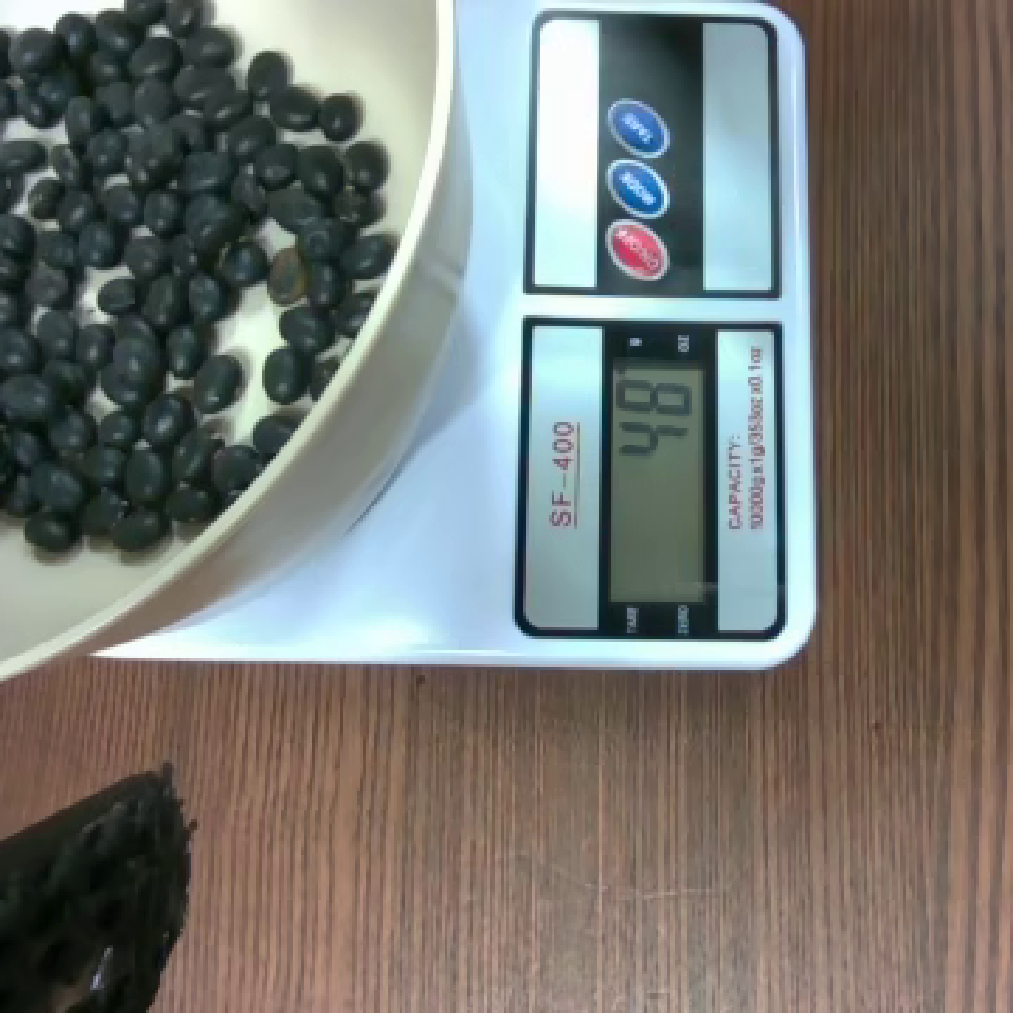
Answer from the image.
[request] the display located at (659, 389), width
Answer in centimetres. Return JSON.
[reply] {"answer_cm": 2.0}
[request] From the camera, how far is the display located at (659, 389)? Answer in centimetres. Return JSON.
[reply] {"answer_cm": 19.6}
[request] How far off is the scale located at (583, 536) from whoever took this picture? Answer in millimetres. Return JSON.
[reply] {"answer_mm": 191}
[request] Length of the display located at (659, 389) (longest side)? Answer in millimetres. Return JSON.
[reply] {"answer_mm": 52}
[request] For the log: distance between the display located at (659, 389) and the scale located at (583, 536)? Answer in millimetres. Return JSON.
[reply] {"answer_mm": 35}
